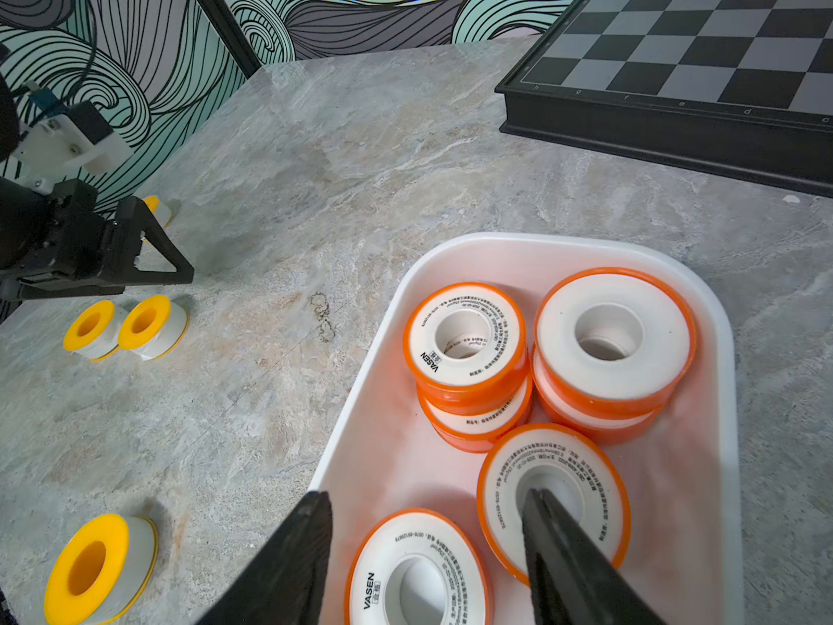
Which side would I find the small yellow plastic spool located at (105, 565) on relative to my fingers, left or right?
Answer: I'd say left.
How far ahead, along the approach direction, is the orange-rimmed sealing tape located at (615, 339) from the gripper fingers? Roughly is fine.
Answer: 0.10 m from the fingertips.
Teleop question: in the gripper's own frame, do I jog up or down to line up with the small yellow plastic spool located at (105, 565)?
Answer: Go down.
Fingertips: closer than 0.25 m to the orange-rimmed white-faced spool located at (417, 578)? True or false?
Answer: True
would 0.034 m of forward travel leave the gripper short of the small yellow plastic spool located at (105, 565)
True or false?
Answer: True
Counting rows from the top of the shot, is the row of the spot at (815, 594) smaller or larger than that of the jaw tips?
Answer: The row number is larger for the spot at (815, 594).
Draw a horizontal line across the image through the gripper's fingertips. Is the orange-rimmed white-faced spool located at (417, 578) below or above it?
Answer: The orange-rimmed white-faced spool located at (417, 578) appears below the gripper's fingertips in the image.
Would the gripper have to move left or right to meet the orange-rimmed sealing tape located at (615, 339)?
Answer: right
